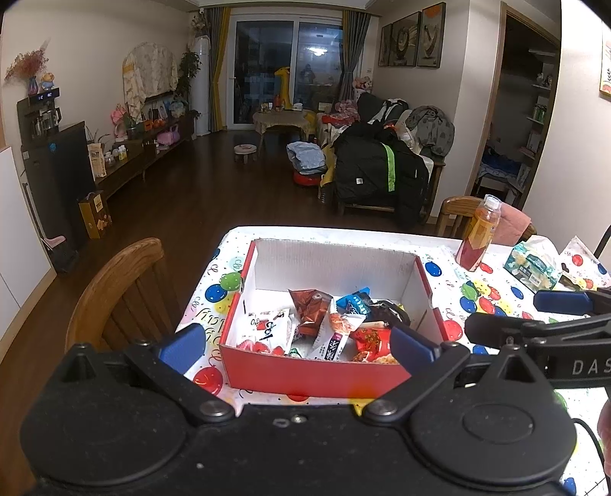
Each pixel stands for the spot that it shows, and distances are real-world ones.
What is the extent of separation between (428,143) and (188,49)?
4016 mm

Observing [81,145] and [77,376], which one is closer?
[77,376]

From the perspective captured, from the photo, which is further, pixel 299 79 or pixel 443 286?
pixel 299 79

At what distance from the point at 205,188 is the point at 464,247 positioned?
245.4cm

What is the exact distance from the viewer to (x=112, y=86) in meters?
2.099

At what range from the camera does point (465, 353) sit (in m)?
0.082

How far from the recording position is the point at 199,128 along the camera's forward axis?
162.61 inches

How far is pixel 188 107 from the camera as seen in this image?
378.5cm

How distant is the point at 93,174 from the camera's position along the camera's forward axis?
186.7 centimetres

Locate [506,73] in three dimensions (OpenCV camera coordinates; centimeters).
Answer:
(284.3, -256.5, 249.4)

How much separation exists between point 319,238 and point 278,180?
223.0 cm

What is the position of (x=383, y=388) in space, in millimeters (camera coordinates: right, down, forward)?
(110, 170, 335)

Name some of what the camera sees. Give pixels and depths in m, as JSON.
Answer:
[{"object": "red cardboard box", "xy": [313, 372], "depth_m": 0.309}, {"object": "wooden chair", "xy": [118, 286], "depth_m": 0.517}, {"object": "tissue pack", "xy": [533, 263], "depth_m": 0.545}, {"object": "orange drink bottle", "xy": [479, 235], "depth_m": 0.559}]

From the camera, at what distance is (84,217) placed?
1724 mm

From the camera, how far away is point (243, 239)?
0.645 m

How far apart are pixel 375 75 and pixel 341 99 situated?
73.2cm

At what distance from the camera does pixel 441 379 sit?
0.229ft

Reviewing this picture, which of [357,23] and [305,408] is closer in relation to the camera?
[305,408]
